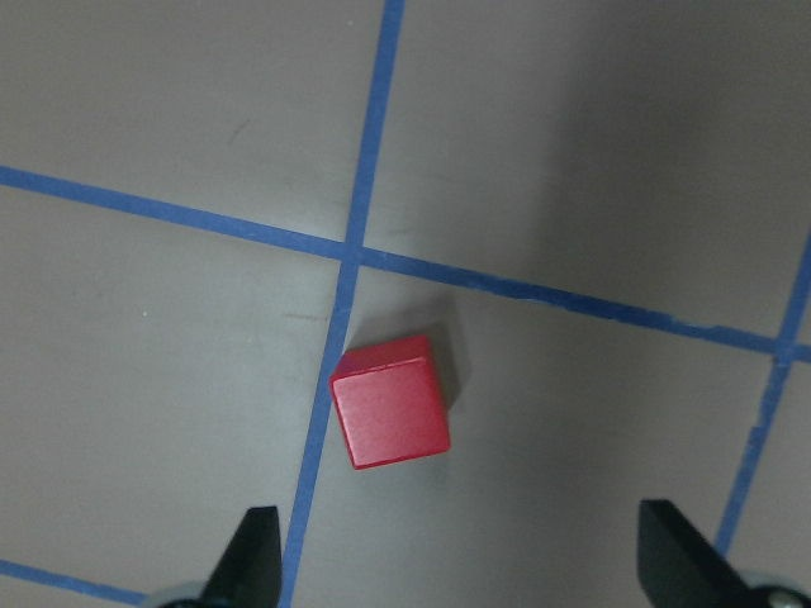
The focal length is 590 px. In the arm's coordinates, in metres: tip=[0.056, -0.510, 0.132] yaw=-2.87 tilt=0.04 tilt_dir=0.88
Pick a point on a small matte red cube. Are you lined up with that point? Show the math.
Small matte red cube: pixel (384, 385)
Where the gripper would land: (444, 368)
Offset right in the image ≈ -0.029 m
Offset up in the image ≈ 0.004 m
Image right, in the arm's axes = (cos(yaw), sin(yaw)) = (cos(-2.87), sin(-2.87)) = (-0.963, -0.268)
Image up, in the arm's axes = (-sin(yaw), cos(yaw)) = (0.268, -0.963)
Move = offset right · image right + offset up · image up = -0.029 · (-0.963, -0.268) + 0.004 · (0.268, -0.963) = (0.029, 0.004) m
New position = tip + move = (0.056, -0.510) + (0.029, 0.004) = (0.085, -0.506) m
Distance to move = √(0.029² + 0.004²) = 0.029 m
Lined up (within 0.02 m)? 0.029 ≥ 0.02, so no
